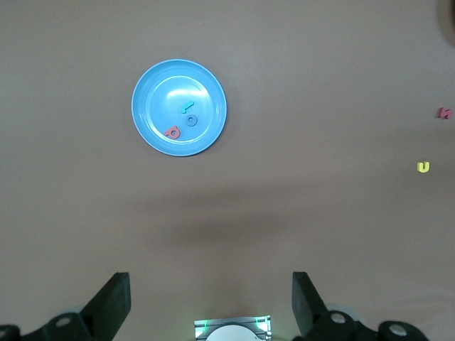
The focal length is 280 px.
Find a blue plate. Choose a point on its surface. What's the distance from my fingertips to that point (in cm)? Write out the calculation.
Where the fingertips would meet: pixel (212, 277), depth ≈ 16.4 cm
Blue plate: pixel (179, 108), depth ≈ 59.1 cm
Forward = object depth − fingertip depth = 59.1 − 16.4 = 42.7 cm
Right of the fingertips ≈ -9.8 cm
Down from the fingertips ≈ -20.3 cm
Total distance = √(forward² + right² + down²) = √(42.7² + (-9.8)² + (-20.3)²) = 48.3 cm
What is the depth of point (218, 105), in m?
0.585
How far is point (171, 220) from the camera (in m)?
0.645
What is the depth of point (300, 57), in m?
0.582
